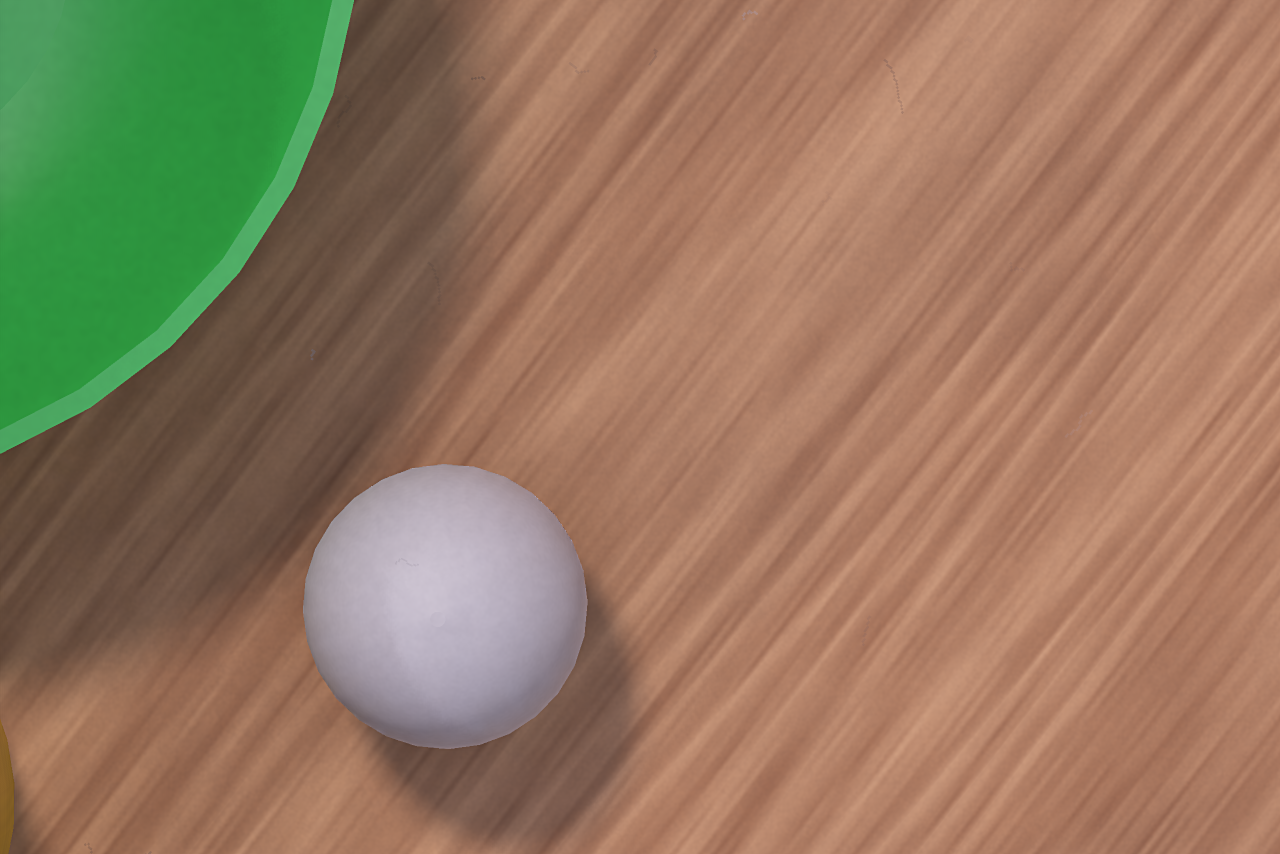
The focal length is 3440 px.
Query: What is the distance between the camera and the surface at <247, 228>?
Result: about 0.484 metres
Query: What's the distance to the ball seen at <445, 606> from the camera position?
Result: about 0.497 metres
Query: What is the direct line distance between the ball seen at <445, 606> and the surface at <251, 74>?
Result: about 0.085 metres
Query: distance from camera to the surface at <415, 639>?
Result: about 0.498 metres
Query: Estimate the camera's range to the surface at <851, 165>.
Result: about 0.538 metres
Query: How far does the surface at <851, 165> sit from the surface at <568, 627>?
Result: about 0.088 metres
